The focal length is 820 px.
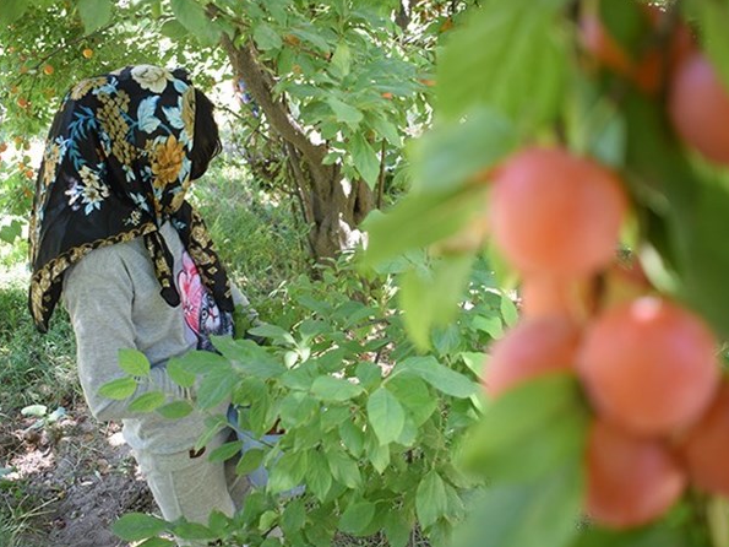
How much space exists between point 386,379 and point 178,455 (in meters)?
0.93

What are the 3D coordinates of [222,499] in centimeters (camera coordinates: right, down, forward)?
(-38, 60, 217)

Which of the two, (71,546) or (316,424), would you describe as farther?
(71,546)

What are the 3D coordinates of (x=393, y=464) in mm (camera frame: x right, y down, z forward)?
(58, 378, 1622)

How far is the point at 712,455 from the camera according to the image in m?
0.26

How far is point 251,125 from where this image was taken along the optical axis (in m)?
3.90

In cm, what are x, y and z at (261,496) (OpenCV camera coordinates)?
(-20, 43, 158)

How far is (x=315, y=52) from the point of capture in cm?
180

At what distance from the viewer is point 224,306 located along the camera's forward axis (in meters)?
2.22

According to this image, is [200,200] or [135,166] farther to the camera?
[200,200]

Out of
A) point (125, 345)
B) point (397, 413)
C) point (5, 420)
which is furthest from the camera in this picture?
point (5, 420)

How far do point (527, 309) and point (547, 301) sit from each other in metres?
0.03

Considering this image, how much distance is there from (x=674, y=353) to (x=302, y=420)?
1065 mm

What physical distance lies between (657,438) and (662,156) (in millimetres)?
91

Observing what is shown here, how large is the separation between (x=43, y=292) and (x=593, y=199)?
1.83m

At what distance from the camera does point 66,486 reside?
10.7 feet

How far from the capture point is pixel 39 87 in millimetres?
3260

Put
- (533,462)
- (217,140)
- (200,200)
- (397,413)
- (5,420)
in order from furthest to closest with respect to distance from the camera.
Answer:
(200,200) → (5,420) → (217,140) → (397,413) → (533,462)

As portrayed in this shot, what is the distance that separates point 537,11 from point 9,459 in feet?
11.6

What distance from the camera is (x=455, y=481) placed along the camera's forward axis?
1.42 metres

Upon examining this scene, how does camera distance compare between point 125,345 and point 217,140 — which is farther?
point 217,140

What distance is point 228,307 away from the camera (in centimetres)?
223

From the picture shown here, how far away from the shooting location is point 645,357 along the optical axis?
241 millimetres
